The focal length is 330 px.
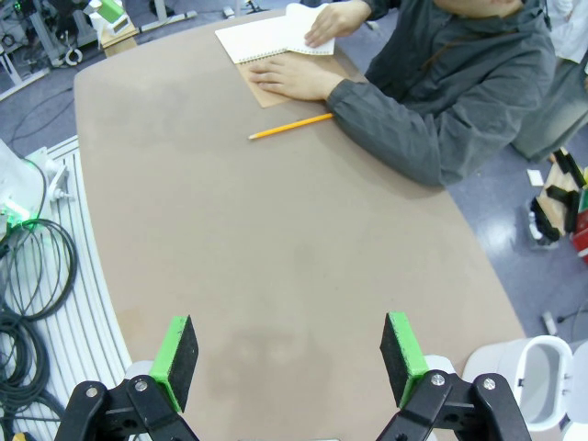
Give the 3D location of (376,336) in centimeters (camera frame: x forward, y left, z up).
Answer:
(46.1, -12.0, -16.0)

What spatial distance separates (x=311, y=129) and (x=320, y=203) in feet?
0.496

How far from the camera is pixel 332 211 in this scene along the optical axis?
53.0 centimetres

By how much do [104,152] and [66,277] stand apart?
0.896 ft

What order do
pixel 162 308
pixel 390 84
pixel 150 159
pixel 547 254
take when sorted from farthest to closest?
1. pixel 547 254
2. pixel 390 84
3. pixel 150 159
4. pixel 162 308

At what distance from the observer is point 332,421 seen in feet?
1.345

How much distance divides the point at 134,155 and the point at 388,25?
2383 millimetres

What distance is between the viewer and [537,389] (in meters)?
0.381

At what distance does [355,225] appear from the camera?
0.525m

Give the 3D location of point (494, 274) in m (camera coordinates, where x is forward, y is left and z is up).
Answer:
(0.519, -0.358, -0.084)

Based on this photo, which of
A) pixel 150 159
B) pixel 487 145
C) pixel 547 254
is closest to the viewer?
pixel 487 145

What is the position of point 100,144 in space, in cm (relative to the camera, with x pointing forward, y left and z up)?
(53.5, 35.9, 15.4)

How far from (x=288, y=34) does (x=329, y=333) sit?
25.51 inches

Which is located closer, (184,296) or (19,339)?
(184,296)

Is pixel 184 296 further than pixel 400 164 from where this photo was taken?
No

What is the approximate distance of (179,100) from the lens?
58.7 centimetres

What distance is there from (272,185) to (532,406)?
0.559m

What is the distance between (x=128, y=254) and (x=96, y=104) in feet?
1.129

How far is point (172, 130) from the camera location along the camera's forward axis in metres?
0.560

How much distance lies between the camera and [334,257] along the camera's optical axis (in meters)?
0.501

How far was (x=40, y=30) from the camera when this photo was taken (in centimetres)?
134.5

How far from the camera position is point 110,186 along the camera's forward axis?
507mm

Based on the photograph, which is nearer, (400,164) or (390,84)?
(400,164)
